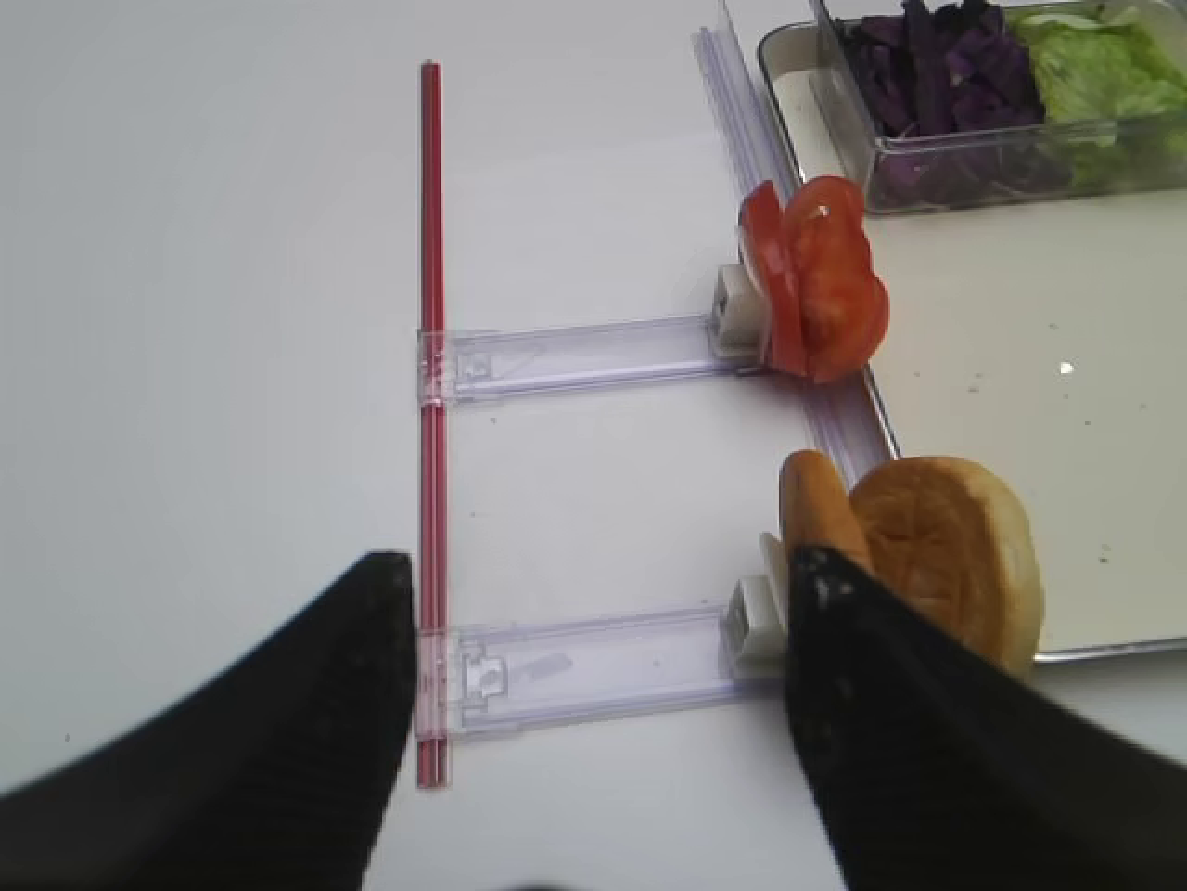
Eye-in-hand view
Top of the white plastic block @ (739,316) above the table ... 47 mm
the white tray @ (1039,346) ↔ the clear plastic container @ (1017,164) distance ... 94 mm
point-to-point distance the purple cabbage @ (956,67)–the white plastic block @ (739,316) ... 209 mm
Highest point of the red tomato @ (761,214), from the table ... 62 mm
